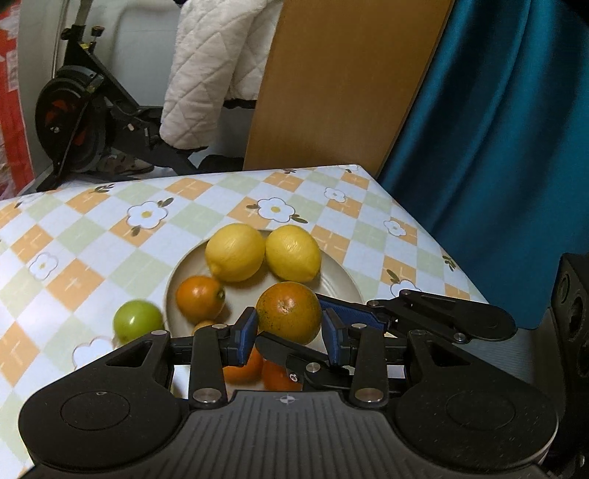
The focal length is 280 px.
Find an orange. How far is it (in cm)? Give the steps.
Pixel: (199, 295)
Endpoints: (195, 276), (206, 319)
Span in pixels = √((206 - 195)² + (319 - 276)²) = 44 px
Real span ≈ 3.8 cm
Distance = focal length × real span / span in pixels = 280 × 3.8 / 44 = 24.2 cm
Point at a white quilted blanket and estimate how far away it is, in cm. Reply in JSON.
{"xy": [224, 39], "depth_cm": 50.0}
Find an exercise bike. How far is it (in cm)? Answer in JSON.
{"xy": [87, 118], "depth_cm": 78.0}
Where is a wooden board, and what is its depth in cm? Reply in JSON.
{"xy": [346, 67], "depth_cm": 44.9}
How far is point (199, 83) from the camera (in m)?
0.569
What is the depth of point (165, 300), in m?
0.225
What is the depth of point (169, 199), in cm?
36.0
